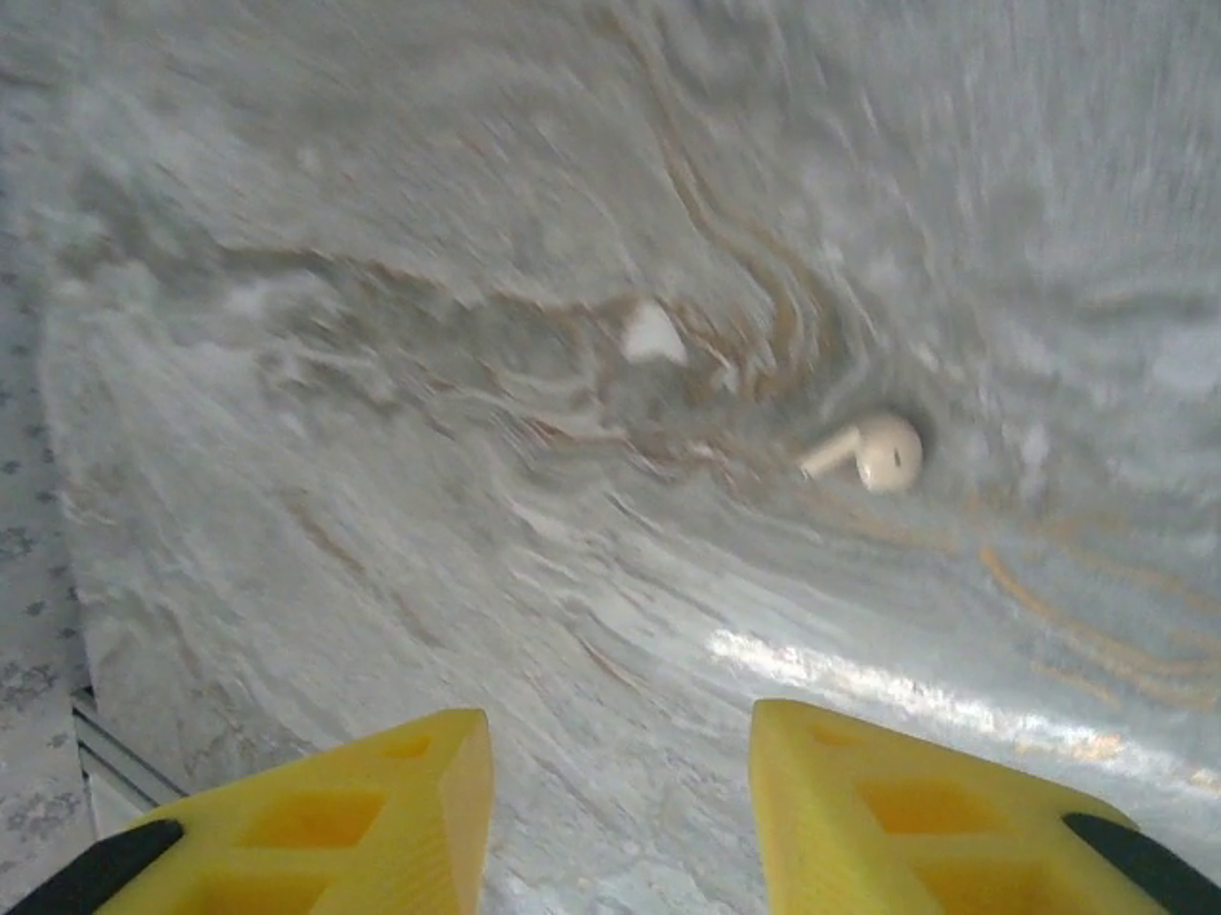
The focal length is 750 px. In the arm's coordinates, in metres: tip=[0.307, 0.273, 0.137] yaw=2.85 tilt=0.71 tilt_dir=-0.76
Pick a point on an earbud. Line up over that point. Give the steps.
Earbud: pixel (884, 443)
Going straight down, the gripper lands at: (908, 541)
Offset right in the image ≈ -0.003 m
Offset up in the image ≈ 0.026 m
Image right, in the arm's axes = (cos(yaw), sin(yaw)) = (cos(2.85), sin(2.85)) = (-0.958, 0.287)
Image up, in the arm's axes = (-sin(yaw), cos(yaw)) = (-0.287, -0.958)
Move = offset right · image right + offset up · image up = -0.003 · (-0.958, 0.287) + 0.026 · (-0.287, -0.958) = (-0.005, -0.026) m
New position = tip + move = (0.307, 0.273) + (-0.005, -0.026) = (0.302, 0.247) m
Distance to move = √((-0.005)² + (-0.026)²) = 0.026 m
Lined up to begin with (within 0.02 m)? 0.026 ≥ 0.02, so no
